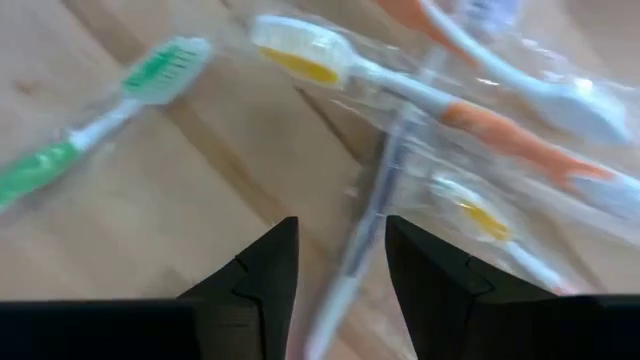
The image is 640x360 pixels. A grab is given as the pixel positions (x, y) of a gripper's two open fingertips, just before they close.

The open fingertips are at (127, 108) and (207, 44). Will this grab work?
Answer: No

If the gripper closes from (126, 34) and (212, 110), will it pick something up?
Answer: Yes

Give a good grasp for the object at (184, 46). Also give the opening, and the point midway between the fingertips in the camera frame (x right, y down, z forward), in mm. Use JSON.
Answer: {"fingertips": [[129, 34], [202, 119]], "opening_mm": 39, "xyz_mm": [-54, -36, 116]}

